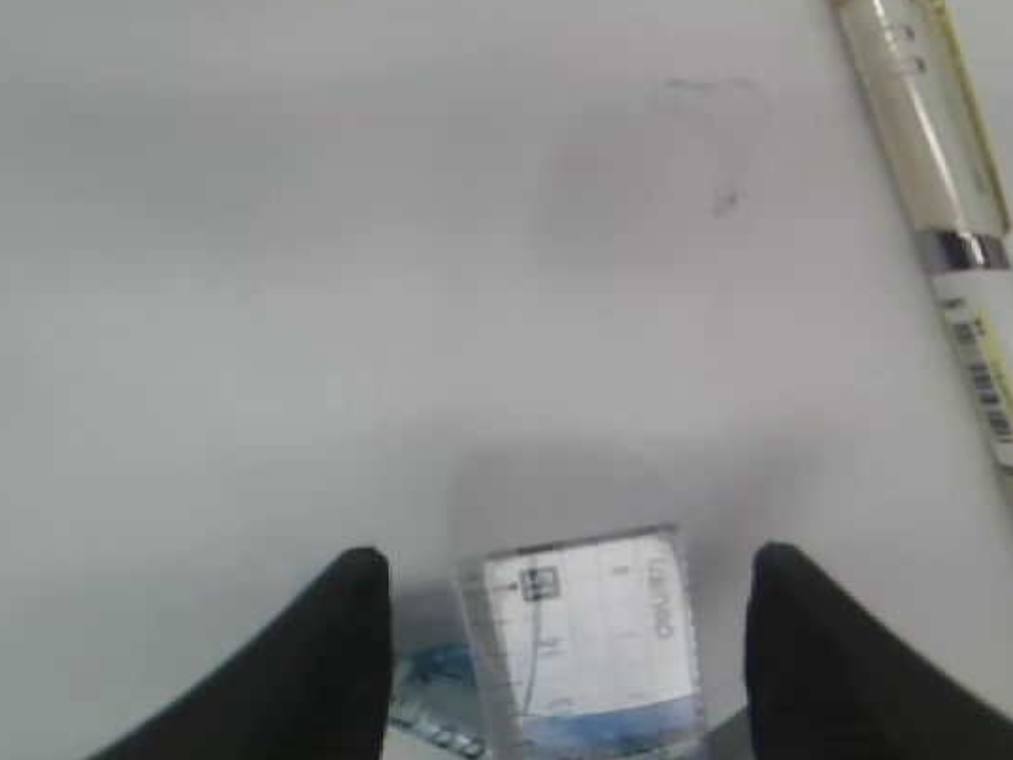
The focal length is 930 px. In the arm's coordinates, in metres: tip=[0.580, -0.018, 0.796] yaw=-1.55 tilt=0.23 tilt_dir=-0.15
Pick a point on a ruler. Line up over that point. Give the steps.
Ruler: pixel (580, 625)
Where the gripper would land: (570, 614)
Offset right in the image ≈ 0.001 m
Offset up in the image ≈ 0.000 m
Image right, in the arm's axes = (cos(yaw), sin(yaw)) = (cos(-1.55), sin(-1.55)) = (0.021, -1.000)
Image up, in the arm's axes = (-sin(yaw), cos(yaw)) = (1.000, 0.021)
Move = offset right × image right + offset up × image up = 0.001 × (0.021, -1.000) + 0.000 × (1.000, 0.021) = (0.000, -0.001) m
Target = tip + move = (0.580, -0.018) + (0.000, -0.001) = (0.580, -0.019) m
Length of the move = √(0.000² + (-0.001)²) = 0.001 m
Lined up already (within 0.02 m)? 0.001 < 0.02, so yes
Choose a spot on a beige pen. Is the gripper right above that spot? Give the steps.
Beige pen: pixel (889, 8)
Where the gripper would land: (570, 614)
Offset right in the image ≈ 0.047 m
Offset up in the image ≈ 0.082 m
Image right, in the arm's axes = (cos(yaw), sin(yaw)) = (cos(-1.55), sin(-1.55)) = (0.021, -1.000)
Image up, in the arm's axes = (-sin(yaw), cos(yaw)) = (1.000, 0.021)
Move = offset right × image right + offset up × image up = 0.047 × (0.021, -1.000) + 0.082 × (1.000, 0.021) = (0.083, -0.045) m
Target = tip + move = (0.580, -0.018) + (0.083, -0.045) = (0.663, -0.063) m
Length of the move = √(0.083² + (-0.045)²) = 0.094 m
Lined up (within 0.02 m)? 0.094 ≥ 0.02, so no
